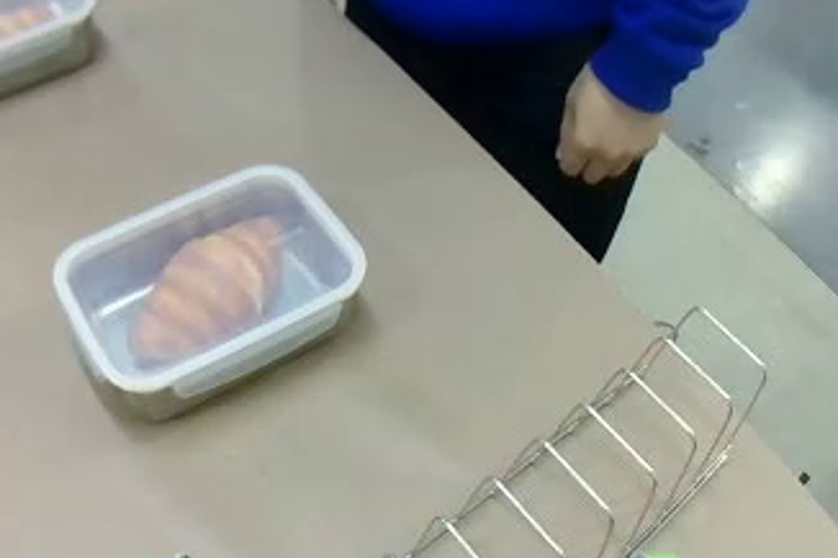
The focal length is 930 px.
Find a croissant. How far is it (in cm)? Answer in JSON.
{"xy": [214, 289], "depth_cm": 66.3}
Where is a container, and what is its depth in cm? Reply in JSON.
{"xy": [106, 271], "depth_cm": 64.0}
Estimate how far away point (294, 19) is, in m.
0.86
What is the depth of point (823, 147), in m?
2.15
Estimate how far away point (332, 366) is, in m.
0.64
